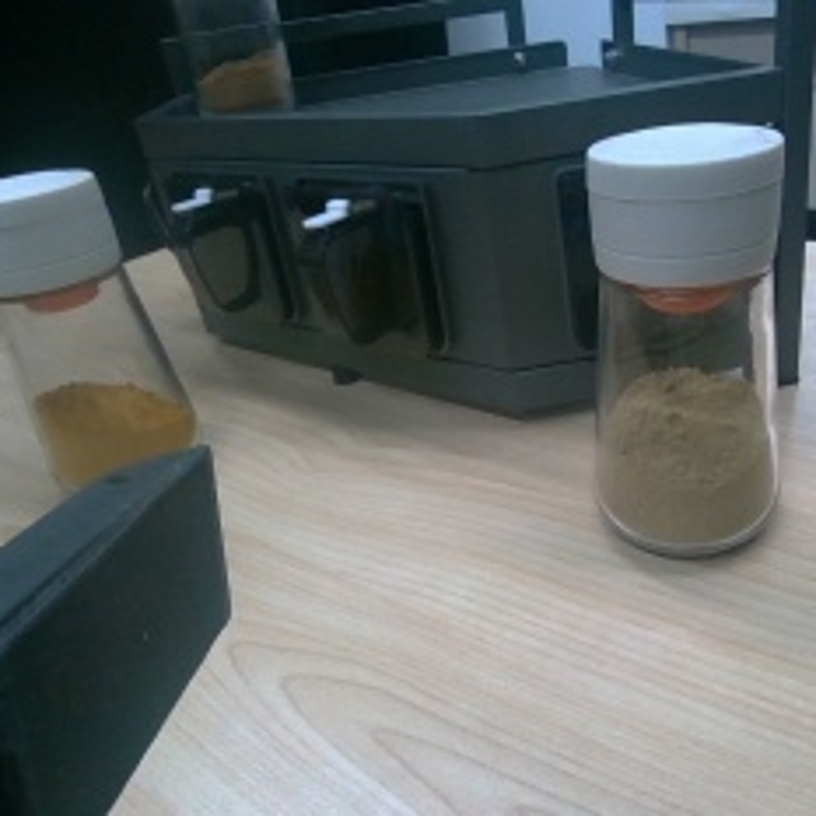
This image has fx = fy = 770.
Answer: to be horizontally centred in the photo, the jar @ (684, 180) moves left.
direction to move the white cap @ (29, 225) to reach the jar, left or right: right
